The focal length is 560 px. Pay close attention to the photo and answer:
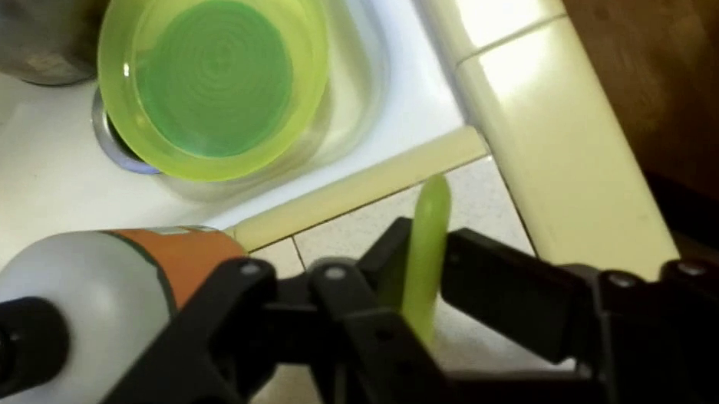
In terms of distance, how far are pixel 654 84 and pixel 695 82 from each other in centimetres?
7.0

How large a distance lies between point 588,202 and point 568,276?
0.470 ft

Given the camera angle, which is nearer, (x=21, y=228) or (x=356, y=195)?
(x=356, y=195)

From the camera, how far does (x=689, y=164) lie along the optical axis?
109.1 cm

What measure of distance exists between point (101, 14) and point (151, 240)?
320 millimetres

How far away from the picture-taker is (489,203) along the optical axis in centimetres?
27.4

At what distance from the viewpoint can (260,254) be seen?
0.294m

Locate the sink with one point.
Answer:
[374,103]

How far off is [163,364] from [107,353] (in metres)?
0.100

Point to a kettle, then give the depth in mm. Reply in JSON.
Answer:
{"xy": [55, 4], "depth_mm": 421}

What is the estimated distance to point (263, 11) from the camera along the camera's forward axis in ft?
1.378

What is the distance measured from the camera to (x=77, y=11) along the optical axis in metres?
0.434

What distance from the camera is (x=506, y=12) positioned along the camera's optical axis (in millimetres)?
268

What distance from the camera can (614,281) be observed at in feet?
0.422

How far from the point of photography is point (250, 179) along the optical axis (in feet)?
1.508

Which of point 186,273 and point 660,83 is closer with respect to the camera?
point 186,273

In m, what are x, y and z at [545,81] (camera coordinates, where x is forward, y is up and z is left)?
(0.264, 0.055, -0.085)

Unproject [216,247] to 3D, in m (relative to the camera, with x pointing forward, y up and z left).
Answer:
(0.259, -0.021, 0.067)

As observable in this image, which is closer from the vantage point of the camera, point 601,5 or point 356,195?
point 356,195

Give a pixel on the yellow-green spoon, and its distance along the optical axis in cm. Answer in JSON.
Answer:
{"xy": [429, 256], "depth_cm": 15.8}
